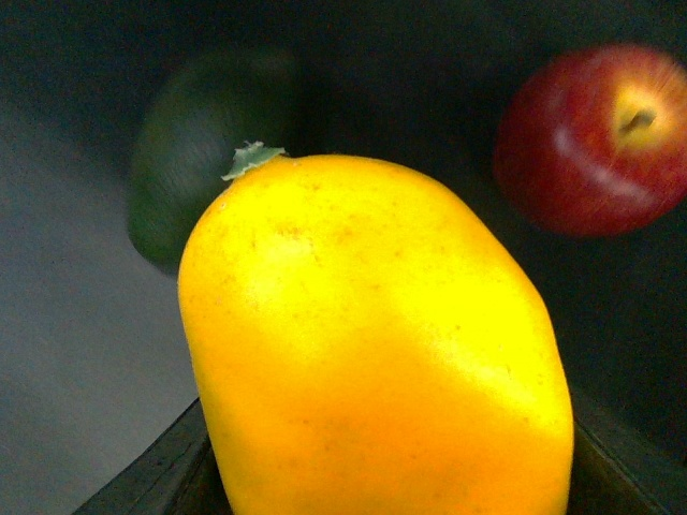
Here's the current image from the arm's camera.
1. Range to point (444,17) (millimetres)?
218 millimetres
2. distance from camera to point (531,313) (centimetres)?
6.7 centimetres
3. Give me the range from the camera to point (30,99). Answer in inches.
7.6 inches
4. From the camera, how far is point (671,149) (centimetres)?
13.9 centimetres
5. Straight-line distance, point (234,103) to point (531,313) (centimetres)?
13.1 centimetres
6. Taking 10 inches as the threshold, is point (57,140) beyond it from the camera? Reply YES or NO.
NO
